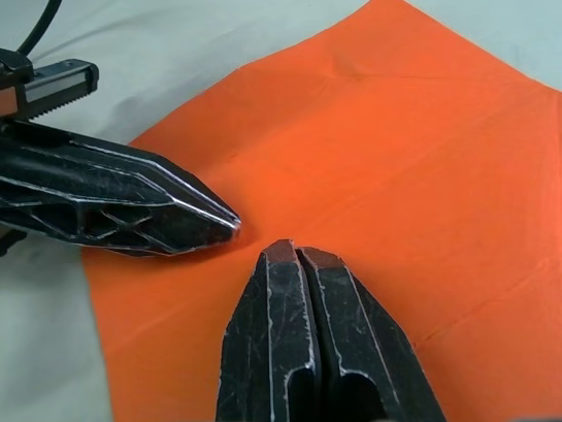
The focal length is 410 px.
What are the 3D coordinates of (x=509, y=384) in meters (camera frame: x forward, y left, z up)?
(0.081, -0.046, -0.035)

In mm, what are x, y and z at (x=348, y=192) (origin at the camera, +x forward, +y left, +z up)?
(119, -20, 5)

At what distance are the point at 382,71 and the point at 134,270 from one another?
0.356 feet

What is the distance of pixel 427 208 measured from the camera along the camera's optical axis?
4.27 inches

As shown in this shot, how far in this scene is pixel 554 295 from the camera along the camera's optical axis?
0.287 ft

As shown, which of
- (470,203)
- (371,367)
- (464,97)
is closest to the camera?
(371,367)

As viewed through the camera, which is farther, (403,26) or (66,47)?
(66,47)

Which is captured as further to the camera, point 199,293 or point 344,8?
point 344,8

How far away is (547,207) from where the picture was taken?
0.099 meters

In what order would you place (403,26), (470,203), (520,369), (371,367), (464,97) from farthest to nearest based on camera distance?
(403,26) > (464,97) > (470,203) > (520,369) > (371,367)

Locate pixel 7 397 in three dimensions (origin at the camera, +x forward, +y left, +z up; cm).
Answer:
(11.1, 7.7, -5.3)

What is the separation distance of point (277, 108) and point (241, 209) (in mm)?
46

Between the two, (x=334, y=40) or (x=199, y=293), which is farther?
(x=334, y=40)

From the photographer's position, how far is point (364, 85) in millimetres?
144

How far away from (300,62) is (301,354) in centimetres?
13.0

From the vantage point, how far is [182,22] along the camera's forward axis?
21.0 centimetres

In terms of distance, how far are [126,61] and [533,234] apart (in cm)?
19.4

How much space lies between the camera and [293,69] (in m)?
0.160

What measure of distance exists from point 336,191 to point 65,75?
0.345 feet

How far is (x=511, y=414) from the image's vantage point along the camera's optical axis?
78mm

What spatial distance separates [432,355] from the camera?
0.289ft

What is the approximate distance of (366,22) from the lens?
16.5 cm

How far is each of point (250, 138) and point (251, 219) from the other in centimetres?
3.5
